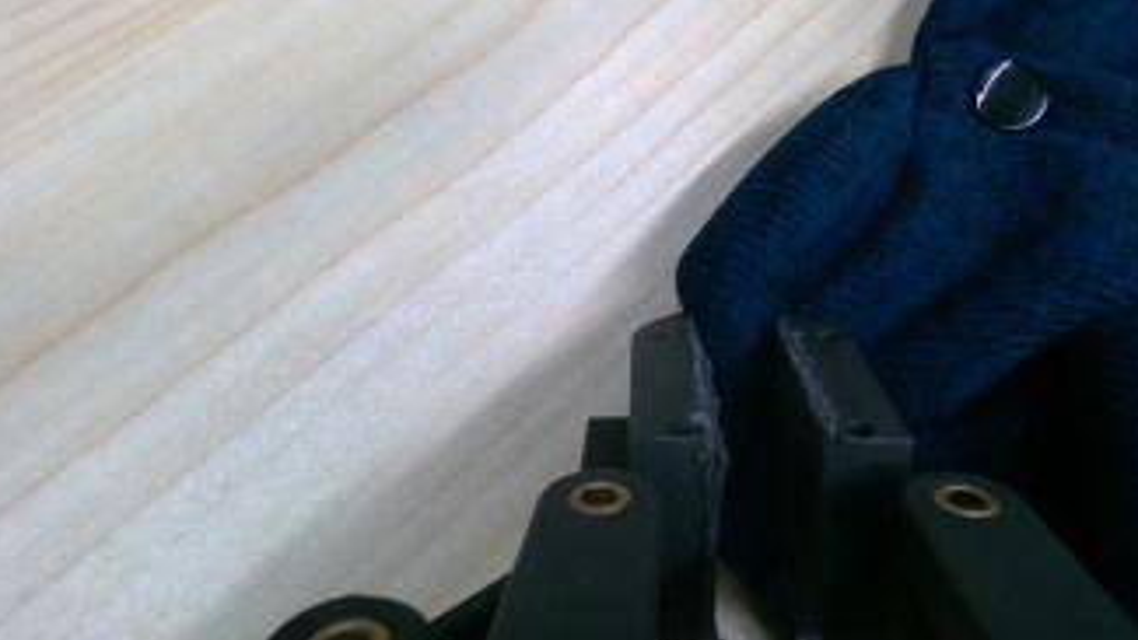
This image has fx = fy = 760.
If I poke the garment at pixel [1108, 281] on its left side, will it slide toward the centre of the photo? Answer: no
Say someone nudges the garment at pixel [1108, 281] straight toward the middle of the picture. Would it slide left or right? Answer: left
